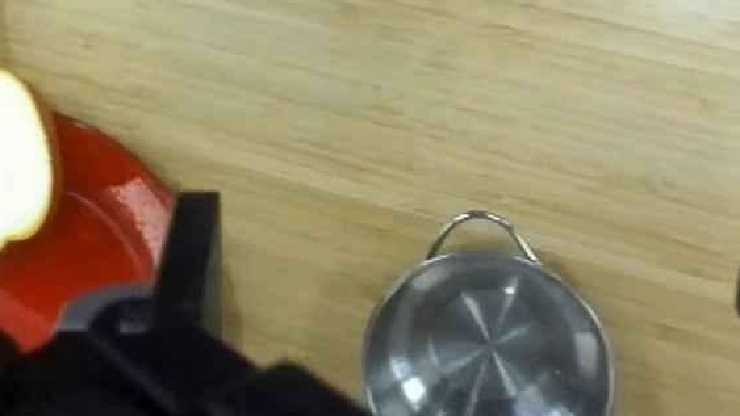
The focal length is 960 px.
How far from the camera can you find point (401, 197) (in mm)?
513

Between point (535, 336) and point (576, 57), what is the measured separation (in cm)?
13.9

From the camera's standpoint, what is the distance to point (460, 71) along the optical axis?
493mm

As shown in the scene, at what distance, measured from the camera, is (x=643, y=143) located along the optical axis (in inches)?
18.94

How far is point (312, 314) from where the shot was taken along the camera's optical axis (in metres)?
0.54

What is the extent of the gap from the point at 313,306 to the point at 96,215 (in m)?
0.14

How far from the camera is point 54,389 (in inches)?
4.37

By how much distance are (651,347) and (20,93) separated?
351mm

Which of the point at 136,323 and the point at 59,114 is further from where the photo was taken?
the point at 59,114

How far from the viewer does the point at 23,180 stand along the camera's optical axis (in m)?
0.51

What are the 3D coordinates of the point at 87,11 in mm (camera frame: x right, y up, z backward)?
(-160, 111, -529)

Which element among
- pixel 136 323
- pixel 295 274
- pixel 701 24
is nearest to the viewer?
pixel 136 323

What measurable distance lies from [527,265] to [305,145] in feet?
0.44

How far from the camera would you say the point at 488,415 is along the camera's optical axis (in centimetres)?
48.4

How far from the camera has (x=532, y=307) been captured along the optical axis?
0.48m

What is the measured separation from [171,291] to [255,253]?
419mm

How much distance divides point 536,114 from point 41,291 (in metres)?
0.31

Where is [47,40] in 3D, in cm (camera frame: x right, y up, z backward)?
(-18.5, 9.6, -53.7)

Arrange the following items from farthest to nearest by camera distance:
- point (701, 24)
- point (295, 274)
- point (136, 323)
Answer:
point (295, 274), point (701, 24), point (136, 323)

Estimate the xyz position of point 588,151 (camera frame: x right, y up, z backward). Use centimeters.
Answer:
(10.8, 2.9, -48.8)

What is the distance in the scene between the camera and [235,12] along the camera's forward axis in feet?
1.68

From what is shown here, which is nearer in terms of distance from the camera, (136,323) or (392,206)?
(136,323)
